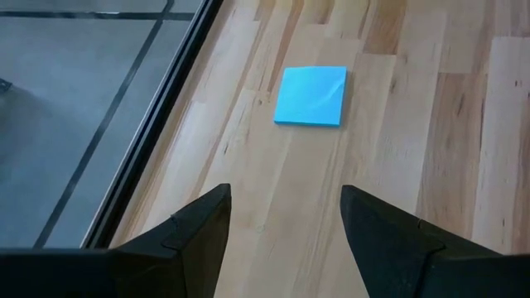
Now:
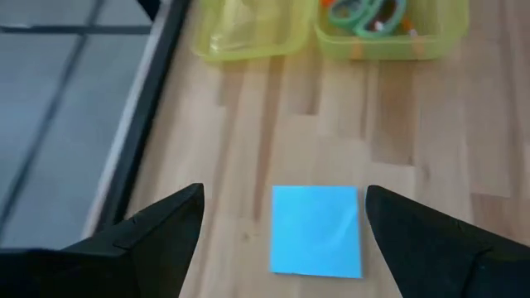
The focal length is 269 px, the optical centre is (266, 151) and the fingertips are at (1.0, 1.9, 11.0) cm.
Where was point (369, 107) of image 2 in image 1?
[368, 15]
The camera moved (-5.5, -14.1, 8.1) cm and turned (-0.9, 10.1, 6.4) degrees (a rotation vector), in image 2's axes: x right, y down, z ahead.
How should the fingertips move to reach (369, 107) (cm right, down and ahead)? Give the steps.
Match in image 1: (368, 15)
Lens distortion: small
With the camera's turn undone = (368, 15) rotated by (0.9, -10.1, -6.4) degrees = (302, 8)
Disparity in y = 8 − 107 = -99 px
Pixels from centre = 8 − 151 = -143 px
Depth = (focal length × move down − pixels from centre × move ahead) ÷ disparity = (269 × (-14.1) − (-143) × 8.1) ÷ (-99) = (-3792.9 − (-1158.3)) ÷ (-99) = -2634.6 ÷ (-99) = 26.6 cm
Right of the camera = (x − centre x) × depth ÷ focal length = (369 − 266) × 26.6 ÷ 269 = 10.2 cm
Down from the camera = (y − centre y) × depth ÷ focal length = (107 − 151) × 26.6 ÷ 269 = -4.4 cm
Offset = (right, down, depth) − fingertips = (10.2, -4.4, 26.6) − (1.0, 1.9, 11.0) = (9.2, -6.3, 15.6) cm
Between the fingers? no
